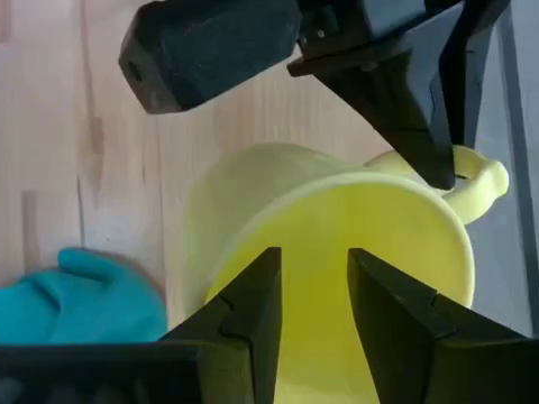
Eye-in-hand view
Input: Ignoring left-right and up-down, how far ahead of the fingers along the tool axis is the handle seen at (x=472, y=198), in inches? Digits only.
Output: 0.6
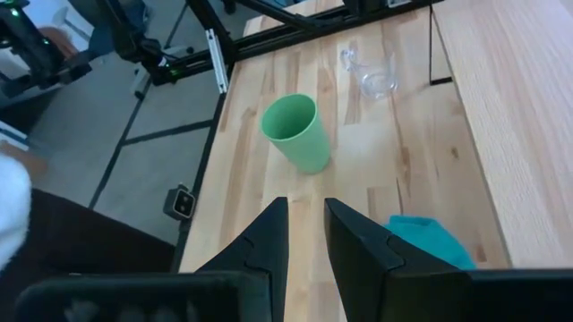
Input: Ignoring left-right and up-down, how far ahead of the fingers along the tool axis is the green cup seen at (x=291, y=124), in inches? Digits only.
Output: 14.4
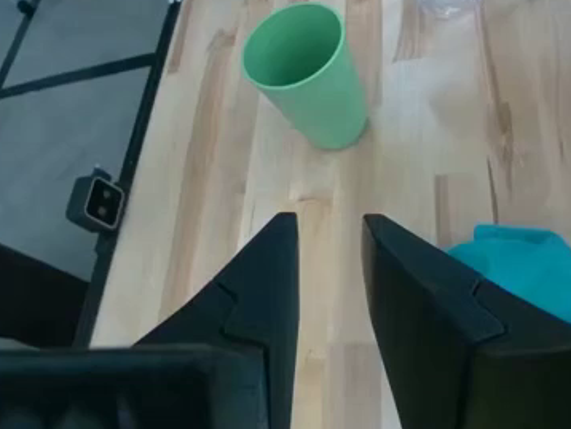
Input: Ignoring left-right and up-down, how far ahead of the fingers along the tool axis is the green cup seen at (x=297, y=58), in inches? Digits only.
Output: 14.3
